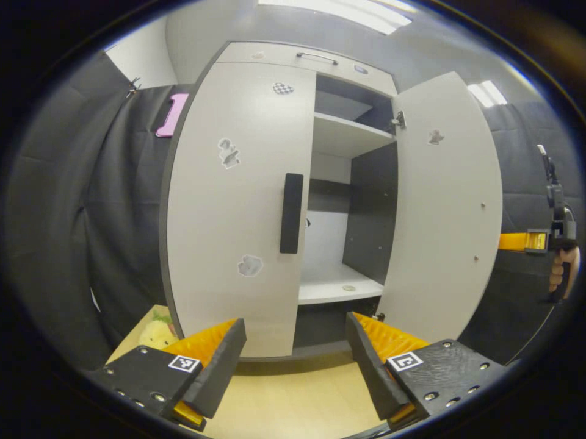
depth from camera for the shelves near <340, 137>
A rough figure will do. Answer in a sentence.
It's roughly 49 cm from the lens.
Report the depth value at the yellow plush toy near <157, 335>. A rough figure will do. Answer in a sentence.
Its depth is about 34 cm.
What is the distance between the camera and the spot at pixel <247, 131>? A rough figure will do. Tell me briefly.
32 cm or so.
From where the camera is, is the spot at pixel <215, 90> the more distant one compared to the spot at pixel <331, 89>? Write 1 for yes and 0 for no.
0
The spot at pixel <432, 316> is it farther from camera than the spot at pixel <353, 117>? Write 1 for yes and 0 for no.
0
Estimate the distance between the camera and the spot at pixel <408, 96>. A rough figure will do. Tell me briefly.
Roughly 33 cm.
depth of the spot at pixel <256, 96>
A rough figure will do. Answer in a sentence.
The depth is 32 cm.
